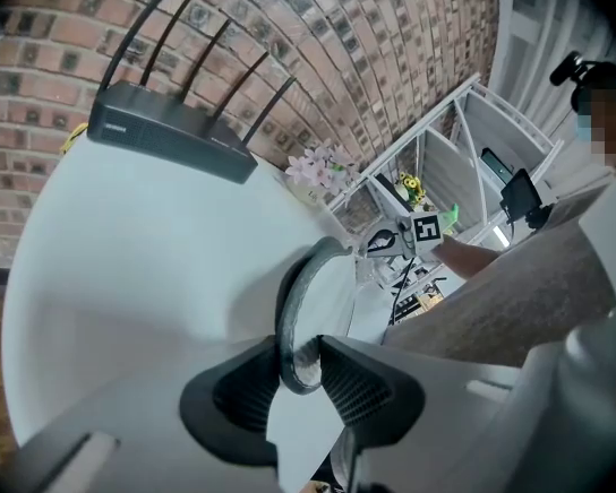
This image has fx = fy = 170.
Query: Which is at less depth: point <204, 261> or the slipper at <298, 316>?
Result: The slipper at <298, 316>
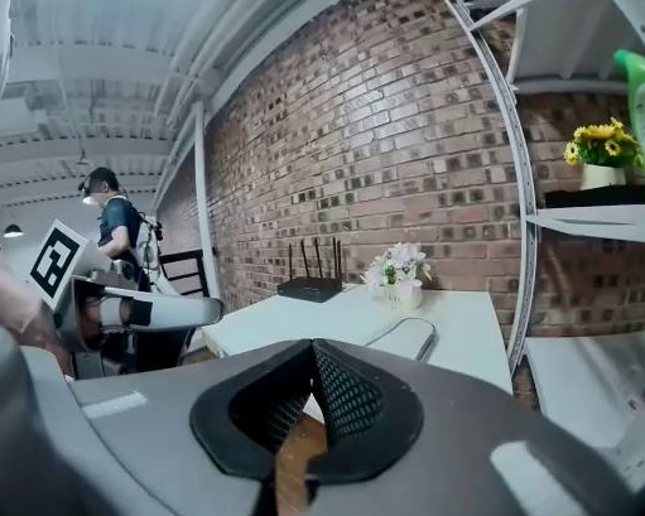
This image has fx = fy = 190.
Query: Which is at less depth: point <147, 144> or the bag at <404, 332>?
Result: The bag at <404, 332>
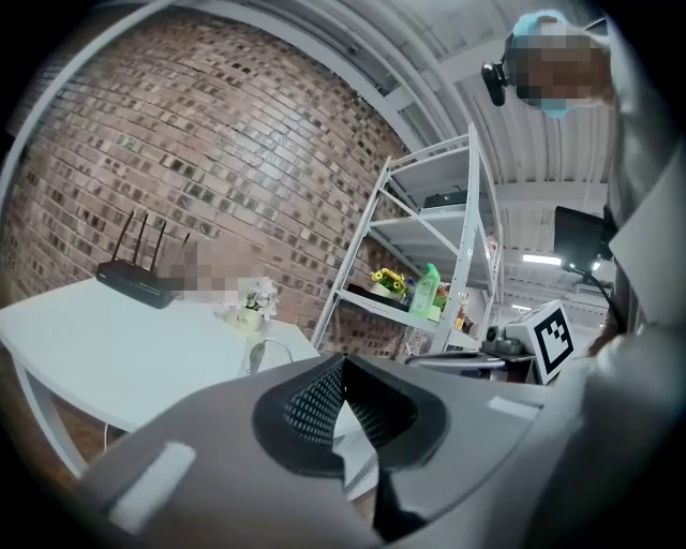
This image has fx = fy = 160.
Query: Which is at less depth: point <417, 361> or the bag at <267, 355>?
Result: Point <417, 361>
